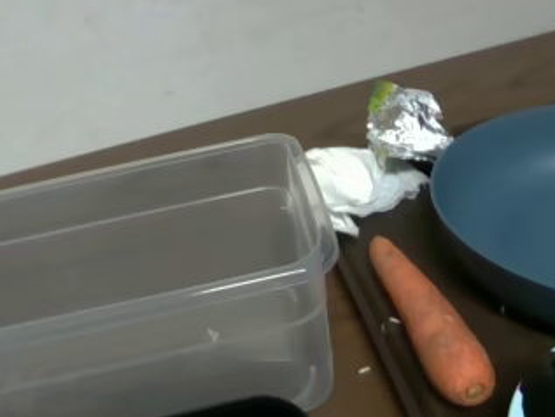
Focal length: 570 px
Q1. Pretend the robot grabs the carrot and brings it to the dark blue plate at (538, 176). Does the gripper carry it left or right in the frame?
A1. right

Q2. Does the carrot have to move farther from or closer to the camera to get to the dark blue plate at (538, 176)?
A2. farther

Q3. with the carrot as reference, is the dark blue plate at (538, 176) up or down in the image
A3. up

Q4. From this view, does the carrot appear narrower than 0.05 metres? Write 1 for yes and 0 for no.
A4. 1

